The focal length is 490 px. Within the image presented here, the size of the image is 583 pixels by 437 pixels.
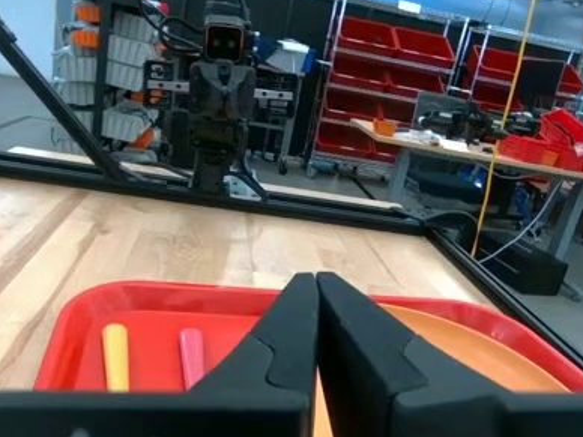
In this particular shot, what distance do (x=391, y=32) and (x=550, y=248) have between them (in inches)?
77.06

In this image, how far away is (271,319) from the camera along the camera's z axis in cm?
8.0

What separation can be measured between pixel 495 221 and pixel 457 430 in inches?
158.31

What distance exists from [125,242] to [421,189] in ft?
9.768

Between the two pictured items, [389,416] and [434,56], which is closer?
[389,416]

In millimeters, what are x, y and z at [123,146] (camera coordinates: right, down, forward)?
(-979, -421, 2776)

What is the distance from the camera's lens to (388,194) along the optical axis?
3085 millimetres

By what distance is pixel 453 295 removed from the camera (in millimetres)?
606

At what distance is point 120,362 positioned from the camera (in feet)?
1.122

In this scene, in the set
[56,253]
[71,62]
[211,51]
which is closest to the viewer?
[56,253]

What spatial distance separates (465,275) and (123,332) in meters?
0.471

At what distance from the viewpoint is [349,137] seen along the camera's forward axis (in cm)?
416.6

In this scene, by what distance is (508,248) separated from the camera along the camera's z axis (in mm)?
3046

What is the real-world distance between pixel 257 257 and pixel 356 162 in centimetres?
372.7

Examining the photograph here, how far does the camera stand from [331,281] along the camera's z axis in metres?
0.101

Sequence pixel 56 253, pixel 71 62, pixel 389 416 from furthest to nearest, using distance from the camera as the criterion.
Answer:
pixel 71 62 → pixel 56 253 → pixel 389 416

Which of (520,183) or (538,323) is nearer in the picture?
(538,323)

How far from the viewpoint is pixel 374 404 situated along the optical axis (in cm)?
6.6

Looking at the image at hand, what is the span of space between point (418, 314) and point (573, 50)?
5.150 metres

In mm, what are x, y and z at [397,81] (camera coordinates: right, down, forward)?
(854, -1112, 3978)

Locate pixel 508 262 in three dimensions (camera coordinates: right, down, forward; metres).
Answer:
(1.291, 0.259, 2.976)

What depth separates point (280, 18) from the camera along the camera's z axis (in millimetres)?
3799

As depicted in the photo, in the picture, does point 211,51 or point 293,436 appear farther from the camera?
point 211,51
